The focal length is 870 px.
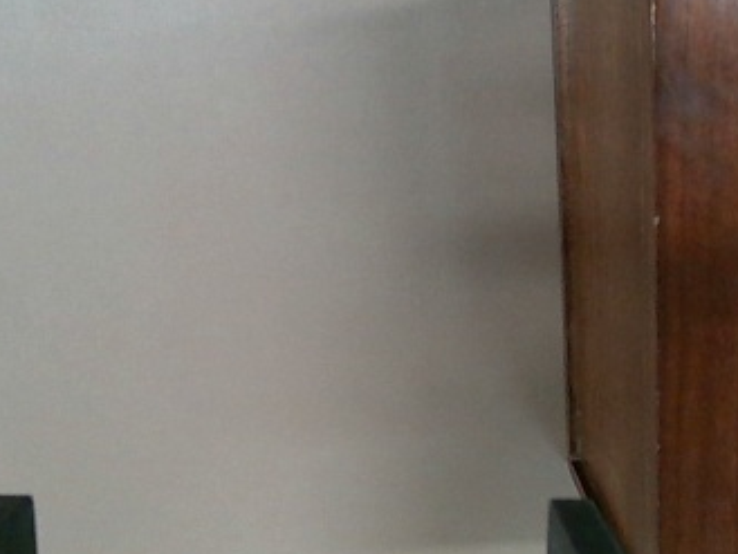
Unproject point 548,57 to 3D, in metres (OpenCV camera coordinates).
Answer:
(0.116, -0.142, 0.557)

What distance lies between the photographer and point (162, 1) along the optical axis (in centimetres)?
55.0

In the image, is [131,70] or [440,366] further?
[440,366]

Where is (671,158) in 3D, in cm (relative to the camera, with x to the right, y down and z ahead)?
(12.6, -5.0, 36.3)

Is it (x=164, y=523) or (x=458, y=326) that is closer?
(x=458, y=326)

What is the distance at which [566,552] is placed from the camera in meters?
0.14

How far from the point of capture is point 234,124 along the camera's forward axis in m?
0.57

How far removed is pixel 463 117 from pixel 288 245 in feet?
0.48

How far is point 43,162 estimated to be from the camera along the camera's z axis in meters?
0.58

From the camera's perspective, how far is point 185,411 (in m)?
0.63

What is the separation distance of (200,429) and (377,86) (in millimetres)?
278

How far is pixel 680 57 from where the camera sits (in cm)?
35.1

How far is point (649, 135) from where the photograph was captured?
14.41 inches

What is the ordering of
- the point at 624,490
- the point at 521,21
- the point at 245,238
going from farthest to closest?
the point at 245,238
the point at 521,21
the point at 624,490

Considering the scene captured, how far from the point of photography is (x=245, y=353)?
24.41 inches

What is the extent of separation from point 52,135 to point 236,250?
14.6 cm

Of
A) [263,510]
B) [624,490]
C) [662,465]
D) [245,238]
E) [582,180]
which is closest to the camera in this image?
[662,465]

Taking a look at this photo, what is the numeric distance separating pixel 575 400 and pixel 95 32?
40.4 centimetres

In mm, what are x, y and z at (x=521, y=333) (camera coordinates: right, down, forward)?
(105, 38, 612)

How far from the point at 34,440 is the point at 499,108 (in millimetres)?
411

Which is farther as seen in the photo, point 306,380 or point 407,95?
point 306,380

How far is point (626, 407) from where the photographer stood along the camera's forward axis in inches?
17.67

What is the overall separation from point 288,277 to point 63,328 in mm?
166
